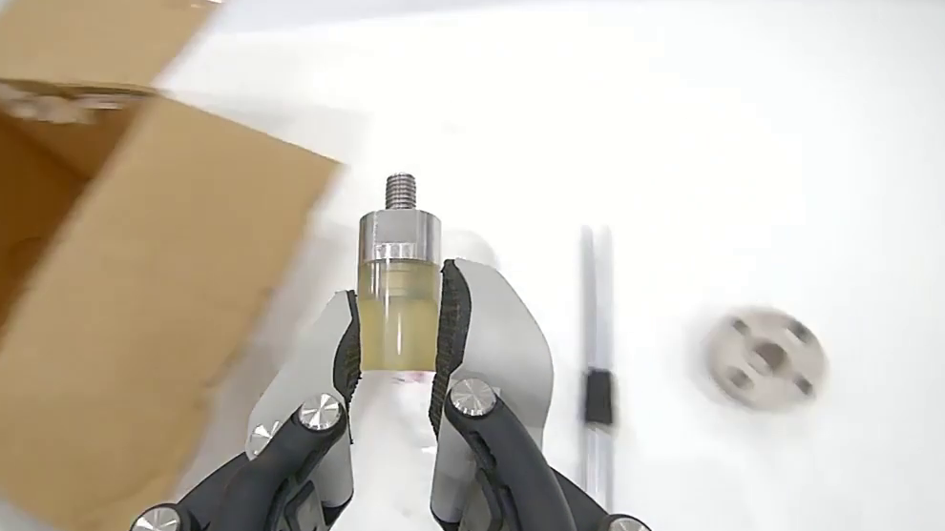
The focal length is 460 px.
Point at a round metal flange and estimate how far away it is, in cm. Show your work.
Position in the image: (764, 355)
Edge pixels: (707, 360), (826, 360)
Apparent size = 826 - 707 = 119 px
Real size ≈ 6.2 cm
Depth = focal length * real size / apparent size = 460 * 6.2 / 119 = 24.0 cm
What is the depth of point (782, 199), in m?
0.294
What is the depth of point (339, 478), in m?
0.086
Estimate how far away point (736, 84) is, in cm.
33.6
